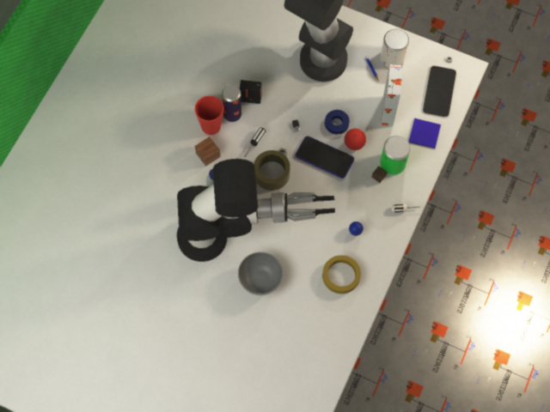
- Less than 2.2 meters from the camera: is that where the box at x=391, y=94 is? Write 1 for yes and 0 for no.
= 0
- How far from the bowl at x=260, y=273 is the box at x=391, y=94? I need it in m. Roughly is fine. Leave out the unit.
= 0.6
- how far between the screwdriver at x=256, y=138 and the spot at pixel x=439, y=181
I need it in m. Roughly is fine. Leave out the unit.
= 1.2
- Would you say the spot at pixel x=250, y=86 sits under 7 meters away from the camera? Write 1 for yes and 0 for no.
= 1
